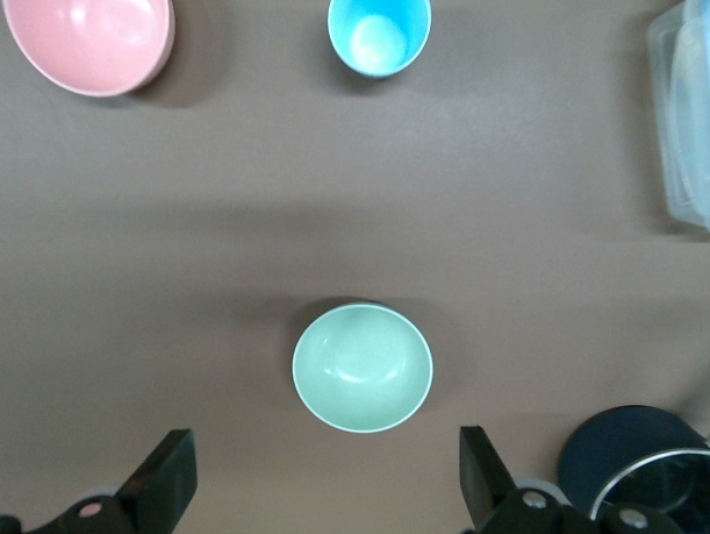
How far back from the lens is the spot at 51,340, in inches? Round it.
I'd say 19 inches.

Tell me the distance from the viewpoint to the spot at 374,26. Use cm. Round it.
I'd estimate 40 centimeters.

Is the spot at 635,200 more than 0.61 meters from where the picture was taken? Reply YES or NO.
NO

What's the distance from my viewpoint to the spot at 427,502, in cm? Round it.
About 52 centimeters.

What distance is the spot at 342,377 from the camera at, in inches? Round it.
It's about 19 inches away.

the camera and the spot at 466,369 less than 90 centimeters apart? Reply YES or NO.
YES

